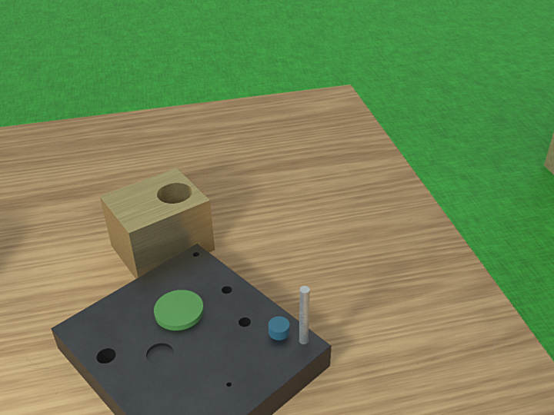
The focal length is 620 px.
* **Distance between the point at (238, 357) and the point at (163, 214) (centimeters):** 17.9 cm
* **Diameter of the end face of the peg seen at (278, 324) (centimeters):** 1.9 cm
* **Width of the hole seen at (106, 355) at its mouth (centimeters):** 1.7 cm
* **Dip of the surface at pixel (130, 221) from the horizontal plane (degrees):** 0°
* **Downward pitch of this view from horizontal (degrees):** 38°
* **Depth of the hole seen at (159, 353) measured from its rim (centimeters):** 0.4 cm
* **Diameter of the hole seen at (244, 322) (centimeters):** 1.2 cm
